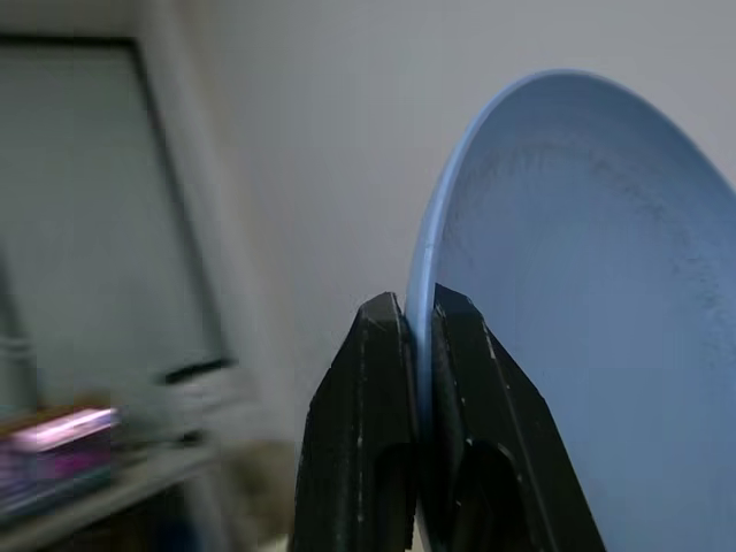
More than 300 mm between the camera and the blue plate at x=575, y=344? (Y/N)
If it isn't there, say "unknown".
N
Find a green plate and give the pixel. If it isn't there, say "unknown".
unknown
